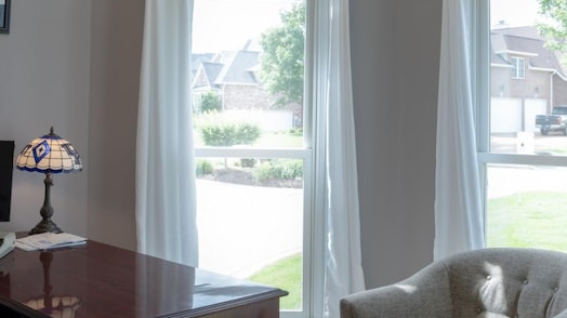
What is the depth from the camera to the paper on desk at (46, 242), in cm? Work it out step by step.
Edges: (15, 247), (86, 239)
Real span across the view ≈ 30.7 cm
Span in pixels = √((86 − 15)² + (247 − 239)²) = 71 px
Focal length ≈ 750 px
Distance = focal length × real span / span in pixels = 750 × 30.7 / 71 = 324.3 cm
